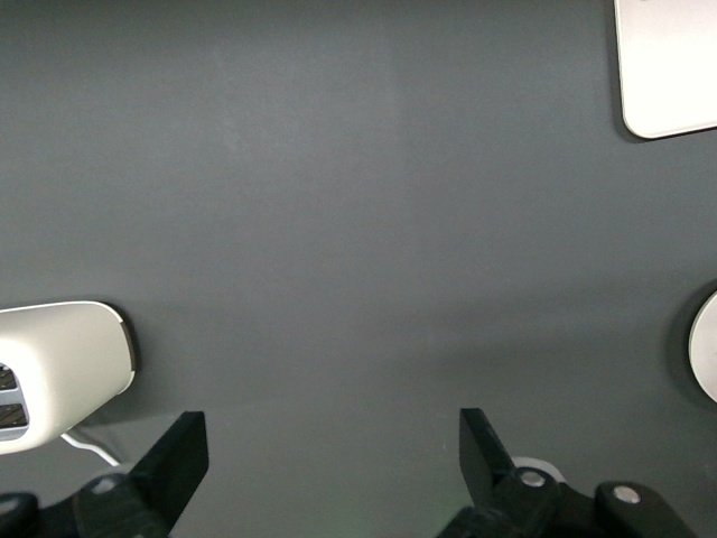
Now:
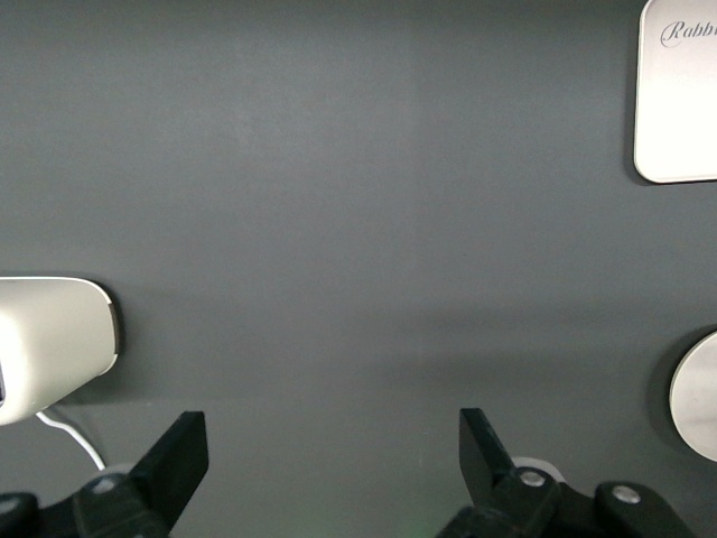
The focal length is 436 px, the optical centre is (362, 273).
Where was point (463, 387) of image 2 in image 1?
[478, 366]
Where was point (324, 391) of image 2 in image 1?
[340, 386]
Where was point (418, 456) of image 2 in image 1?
[441, 440]
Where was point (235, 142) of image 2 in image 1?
[225, 150]
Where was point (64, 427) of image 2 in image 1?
[91, 448]
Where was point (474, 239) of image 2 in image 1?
[472, 217]
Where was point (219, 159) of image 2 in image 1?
[210, 169]
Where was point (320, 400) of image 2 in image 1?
[338, 395]
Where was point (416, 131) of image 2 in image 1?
[401, 117]
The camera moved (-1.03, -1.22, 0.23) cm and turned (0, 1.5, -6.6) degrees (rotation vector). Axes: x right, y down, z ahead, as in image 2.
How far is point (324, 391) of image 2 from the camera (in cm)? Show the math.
Match in image 1: (340, 386)
Lens distortion: small
Corrected for the turn = (340, 386) rotated by (0, -1.5, 6.6) degrees = (316, 382)
Parallax in y = 382 − 391 = -9 px, too small to triangulate
Depth by eye ≈ 59.5 cm
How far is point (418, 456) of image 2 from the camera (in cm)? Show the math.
Match in image 1: (441, 440)
Lens distortion: small
Corrected for the turn = (441, 440) rotated by (0, -1.5, 6.6) degrees = (410, 447)
Parallax in y = 447 − 456 = -9 px, too small to triangulate
Depth by eye ≈ 60.7 cm
